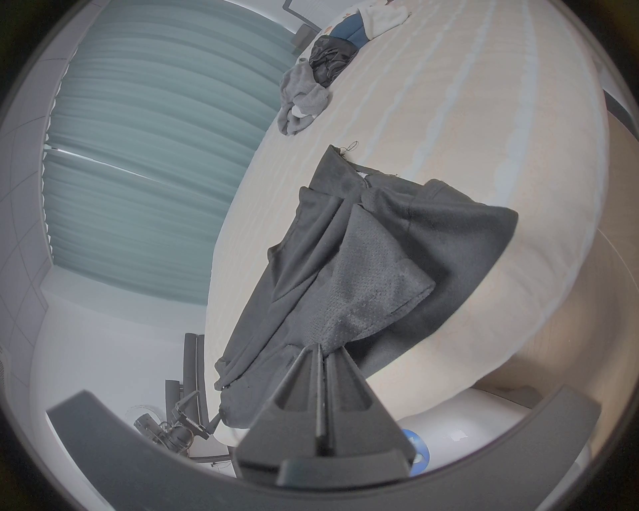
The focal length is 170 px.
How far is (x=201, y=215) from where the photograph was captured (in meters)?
1.57

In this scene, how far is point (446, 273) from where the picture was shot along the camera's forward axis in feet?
0.29

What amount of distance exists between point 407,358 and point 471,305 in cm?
5.2

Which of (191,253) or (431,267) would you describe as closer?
(431,267)

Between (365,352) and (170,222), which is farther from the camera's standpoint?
(170,222)

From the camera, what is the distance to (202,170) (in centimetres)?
131.5

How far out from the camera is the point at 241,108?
1.13 metres

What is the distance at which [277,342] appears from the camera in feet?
0.72

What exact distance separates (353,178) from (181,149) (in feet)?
5.93

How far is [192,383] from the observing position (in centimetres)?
135.5

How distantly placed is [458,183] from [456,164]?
0.02 metres

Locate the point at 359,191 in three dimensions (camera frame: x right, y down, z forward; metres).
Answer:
(0.039, -0.062, 0.159)

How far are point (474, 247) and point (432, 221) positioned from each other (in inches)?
1.20

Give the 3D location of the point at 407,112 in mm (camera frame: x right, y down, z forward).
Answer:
(100, -162, 147)

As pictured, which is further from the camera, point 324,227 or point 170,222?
point 170,222

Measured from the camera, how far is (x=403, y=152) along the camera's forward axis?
0.474 ft

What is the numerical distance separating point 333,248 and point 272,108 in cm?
172.9

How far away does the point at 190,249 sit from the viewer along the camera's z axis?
174.0 cm

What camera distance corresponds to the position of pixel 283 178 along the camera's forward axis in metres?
0.39

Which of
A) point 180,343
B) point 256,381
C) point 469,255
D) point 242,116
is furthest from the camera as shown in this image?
point 180,343

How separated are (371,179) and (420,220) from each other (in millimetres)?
81

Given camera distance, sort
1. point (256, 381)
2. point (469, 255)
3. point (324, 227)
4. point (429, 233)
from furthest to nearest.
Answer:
point (256, 381), point (324, 227), point (429, 233), point (469, 255)

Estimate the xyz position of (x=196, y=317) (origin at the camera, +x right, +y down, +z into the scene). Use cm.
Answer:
(-177.1, 88.9, 207.9)
